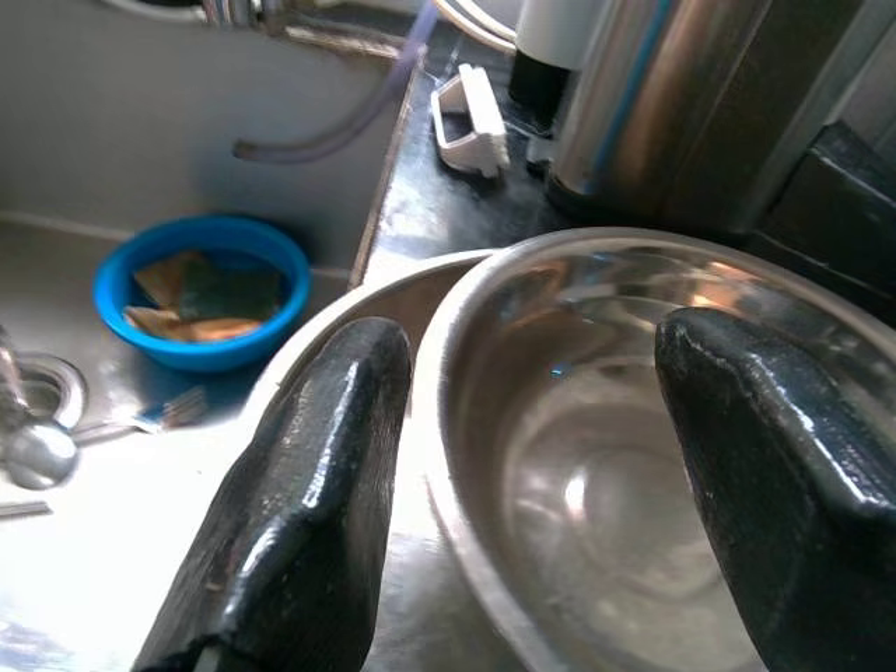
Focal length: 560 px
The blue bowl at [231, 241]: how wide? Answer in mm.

About 156 millimeters.

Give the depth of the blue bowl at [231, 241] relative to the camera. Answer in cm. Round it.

About 48 centimeters.

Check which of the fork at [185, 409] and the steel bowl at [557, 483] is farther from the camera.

The fork.

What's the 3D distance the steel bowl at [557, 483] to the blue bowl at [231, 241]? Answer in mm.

About 409 millimeters.

